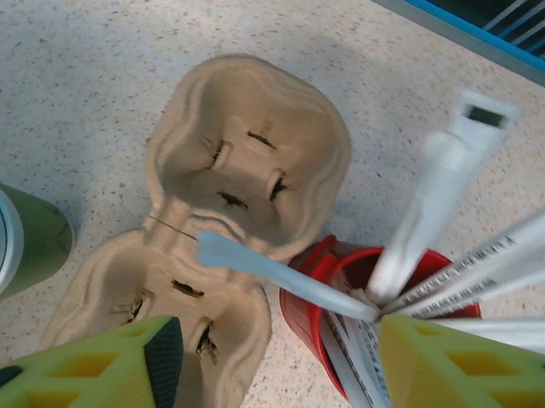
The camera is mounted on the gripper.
Gripper pointing at the brown cardboard carrier at (249, 152) with under 2 inches of offset from its axis?

Yes

right shift needed to reach the red cup at (329, 257)?

Yes

Is the gripper going to be short of the brown cardboard carrier at (249, 152) even after moving 4 inches in the direction it points?

Yes

Work out how far the red cup at (329, 257) is from the camera's viewpoint. [inches]

7.6 inches

